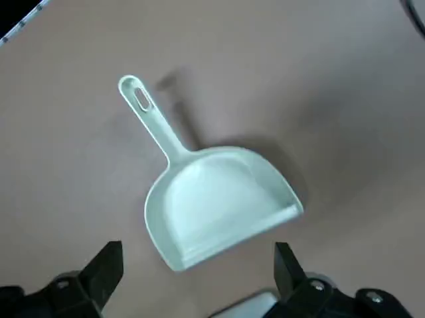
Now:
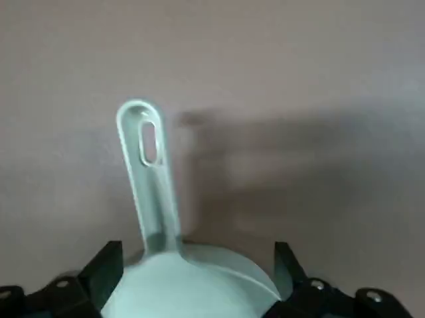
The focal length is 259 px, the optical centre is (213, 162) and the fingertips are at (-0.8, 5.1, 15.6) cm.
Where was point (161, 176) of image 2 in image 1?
[156, 115]
